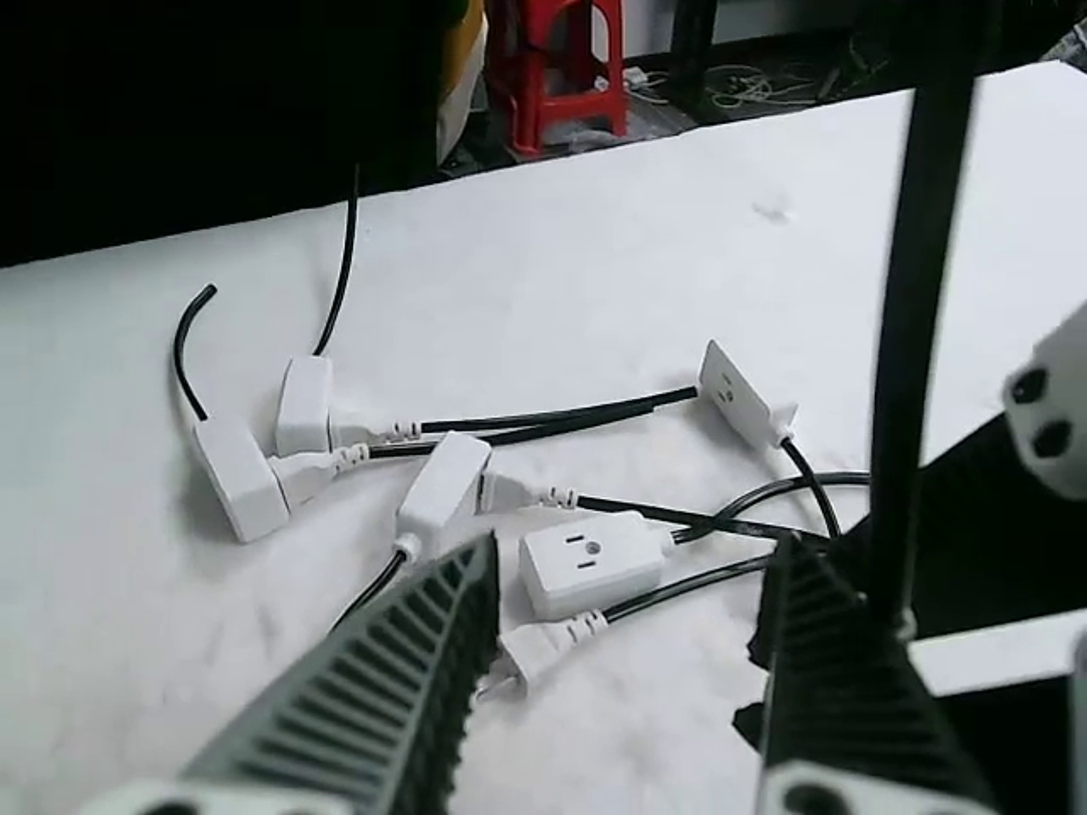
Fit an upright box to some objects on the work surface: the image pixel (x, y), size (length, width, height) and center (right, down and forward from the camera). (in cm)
white power socket: [247, 486]; [4.8, 2.1, 3.0]; [-12.1, 3.0, 31.0] cm

